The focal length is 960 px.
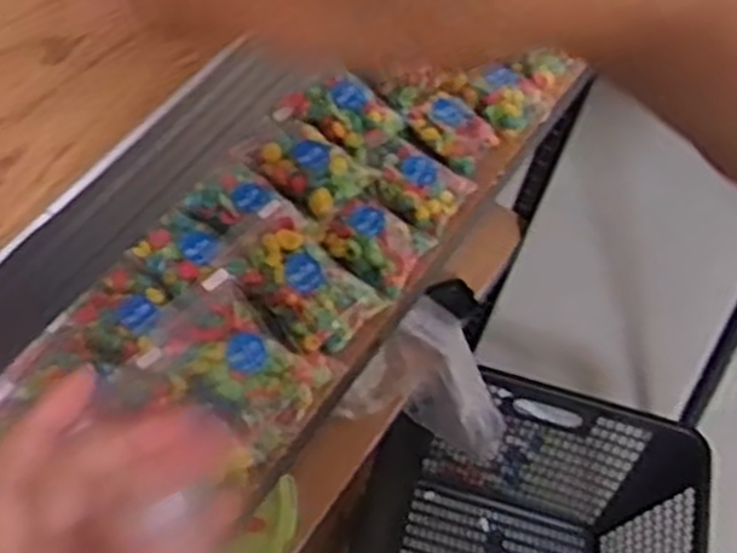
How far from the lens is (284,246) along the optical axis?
70.1 cm

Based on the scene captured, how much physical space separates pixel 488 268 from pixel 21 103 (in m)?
0.974

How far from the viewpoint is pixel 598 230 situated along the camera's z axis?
1586mm

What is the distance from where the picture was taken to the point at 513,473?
4.696 ft

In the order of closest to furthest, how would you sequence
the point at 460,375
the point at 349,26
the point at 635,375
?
1. the point at 349,26
2. the point at 460,375
3. the point at 635,375

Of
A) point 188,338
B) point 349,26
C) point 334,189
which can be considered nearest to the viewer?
point 349,26

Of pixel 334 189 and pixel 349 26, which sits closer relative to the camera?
pixel 349 26

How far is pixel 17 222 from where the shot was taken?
0.252 m

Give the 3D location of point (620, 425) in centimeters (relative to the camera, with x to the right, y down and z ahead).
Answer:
(33.1, 19.7, 130.9)

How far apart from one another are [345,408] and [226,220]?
386mm

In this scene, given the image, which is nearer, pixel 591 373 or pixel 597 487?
pixel 597 487

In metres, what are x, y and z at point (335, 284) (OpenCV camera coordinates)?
(-0.024, 0.006, 0.708)

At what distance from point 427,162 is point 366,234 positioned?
0.298 ft

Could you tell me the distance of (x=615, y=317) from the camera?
1.625 meters

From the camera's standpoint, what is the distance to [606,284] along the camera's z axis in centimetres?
161.2

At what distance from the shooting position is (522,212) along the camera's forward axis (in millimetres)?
1207

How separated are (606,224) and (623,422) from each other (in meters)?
0.392

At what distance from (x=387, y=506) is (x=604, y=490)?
307 mm

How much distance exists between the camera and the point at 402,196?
30.93 inches

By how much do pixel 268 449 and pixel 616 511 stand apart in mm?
893

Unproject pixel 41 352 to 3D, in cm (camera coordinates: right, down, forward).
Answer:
(-22.5, 5.3, 65.2)

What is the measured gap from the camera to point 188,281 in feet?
2.290

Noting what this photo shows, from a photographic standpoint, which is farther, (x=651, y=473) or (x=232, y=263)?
(x=651, y=473)
